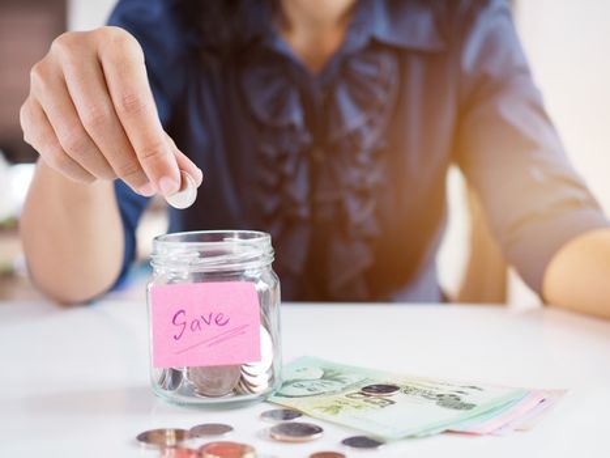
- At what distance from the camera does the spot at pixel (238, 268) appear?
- Roughly 0.60 metres.
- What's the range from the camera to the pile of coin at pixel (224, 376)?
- It's roughly 0.59 metres from the lens.
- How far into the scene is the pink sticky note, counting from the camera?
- The depth is 0.58 metres.
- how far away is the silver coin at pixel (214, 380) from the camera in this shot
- It's roughly 0.59 metres from the lens.
